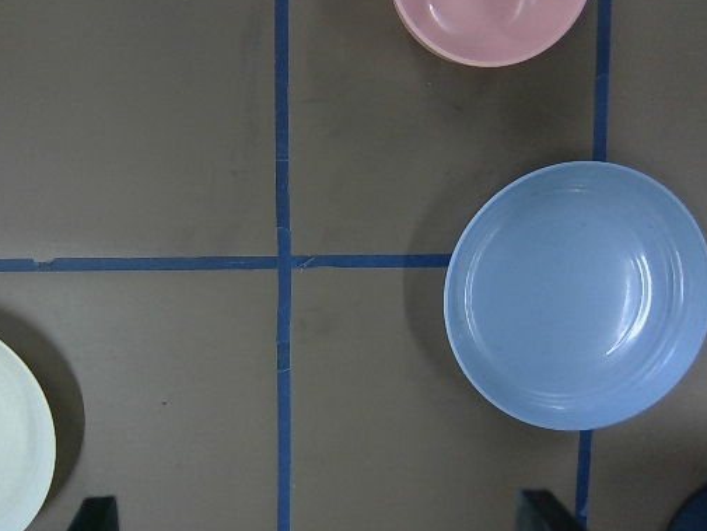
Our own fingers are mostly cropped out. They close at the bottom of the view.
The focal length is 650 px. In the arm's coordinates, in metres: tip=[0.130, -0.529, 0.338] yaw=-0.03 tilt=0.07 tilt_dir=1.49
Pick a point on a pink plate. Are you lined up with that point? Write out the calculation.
Pink plate: at (483, 0)
Going straight down, the gripper lands at: (280, 328)
Offset right in the image ≈ 0.150 m
Offset up in the image ≈ 0.239 m
Image right, in the arm's axes = (cos(yaw), sin(yaw)) = (cos(-0.03), sin(-0.03)) = (1.000, -0.030)
Image up, in the arm's axes = (-sin(yaw), cos(yaw)) = (0.030, 1.000)
Move = offset right × image right + offset up × image up = 0.150 × (1.000, -0.030) + 0.239 × (0.030, 1.000) = (0.157, 0.234) m
Goal = tip + move = (0.130, -0.529) + (0.157, 0.234) = (0.287, -0.295) m
Distance to move = √(0.157² + 0.234²) = 0.282 m
Lined up (within 0.02 m)? 0.282 ≥ 0.02, so no
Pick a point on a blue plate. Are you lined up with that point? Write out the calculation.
Blue plate: at (577, 280)
Going straight down, the gripper lands at: (280, 328)
Offset right in the image ≈ 0.227 m
Offset up in the image ≈ 0.033 m
Image right, in the arm's axes = (cos(yaw), sin(yaw)) = (cos(-0.03), sin(-0.03)) = (1.000, -0.030)
Image up, in the arm's axes = (-sin(yaw), cos(yaw)) = (0.030, 1.000)
Move = offset right × image right + offset up × image up = 0.227 × (1.000, -0.030) + 0.033 × (0.030, 1.000) = (0.228, 0.026) m
Goal = tip + move = (0.130, -0.529) + (0.228, 0.026) = (0.358, -0.503) m
Distance to move = √(0.228² + 0.026²) = 0.229 m
Lined up (within 0.02 m)? 0.229 ≥ 0.02, so no
